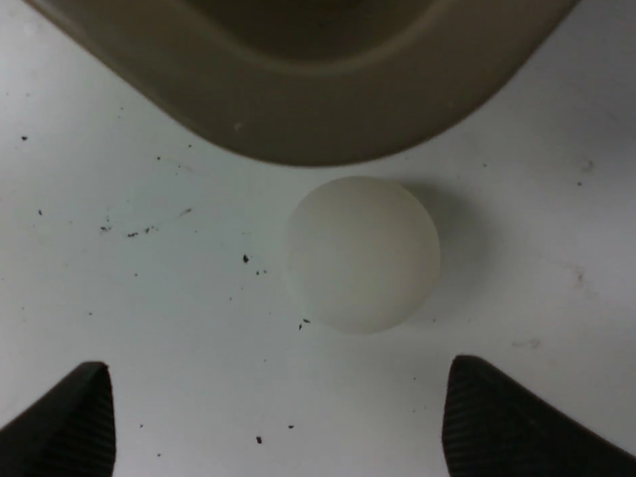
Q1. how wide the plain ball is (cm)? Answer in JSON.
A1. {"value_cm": 4.5}

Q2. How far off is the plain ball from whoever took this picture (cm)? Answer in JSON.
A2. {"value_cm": 15.7}

